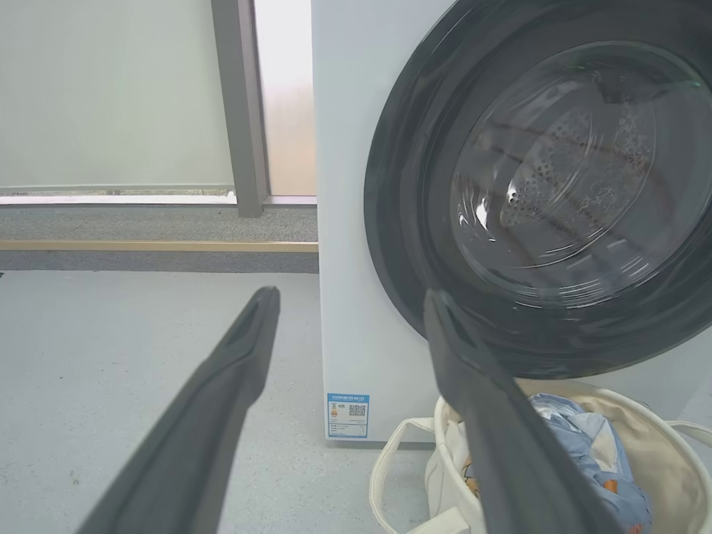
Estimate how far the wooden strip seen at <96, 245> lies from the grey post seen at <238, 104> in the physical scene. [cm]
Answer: Estimated: 67.0 cm.
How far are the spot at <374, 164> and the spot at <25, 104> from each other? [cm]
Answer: About 152.0 cm.
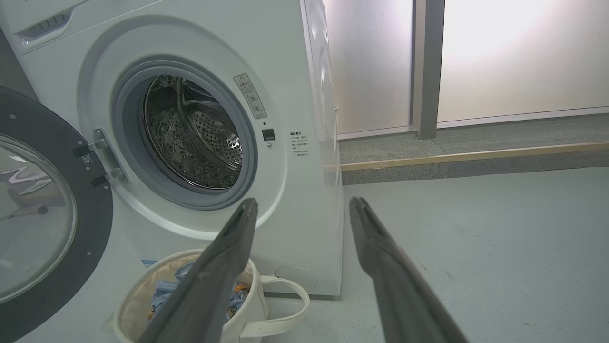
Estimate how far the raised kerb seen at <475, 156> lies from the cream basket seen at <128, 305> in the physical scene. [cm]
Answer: Estimated: 134.0 cm.
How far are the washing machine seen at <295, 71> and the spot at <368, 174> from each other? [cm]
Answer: About 87.6 cm.
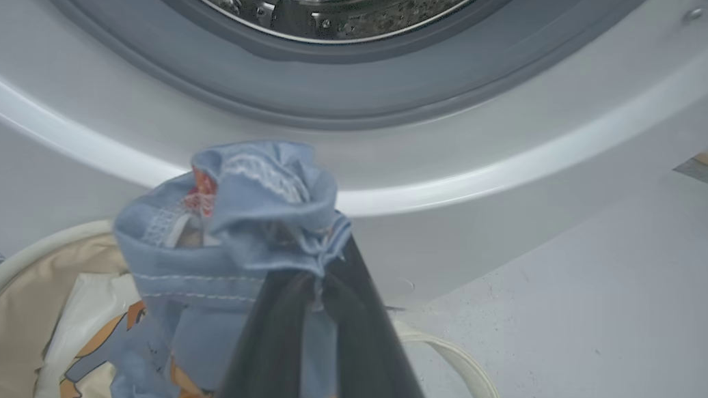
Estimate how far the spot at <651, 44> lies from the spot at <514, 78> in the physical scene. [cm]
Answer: Estimated: 7.5 cm.
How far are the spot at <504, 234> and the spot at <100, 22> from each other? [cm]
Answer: About 35.3 cm.
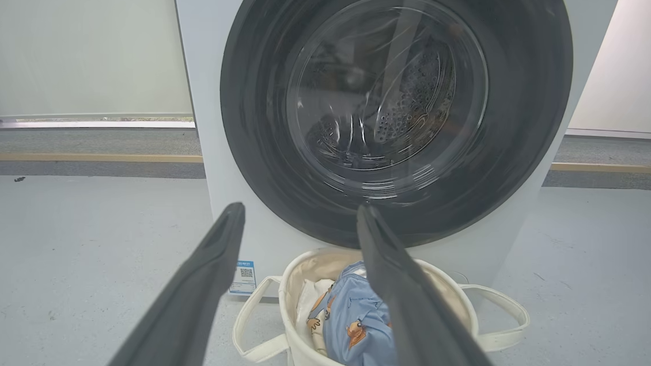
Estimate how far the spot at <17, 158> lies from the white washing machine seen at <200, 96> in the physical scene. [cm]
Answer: Estimated: 144.6 cm.
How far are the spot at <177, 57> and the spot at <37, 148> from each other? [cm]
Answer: About 79.0 cm.
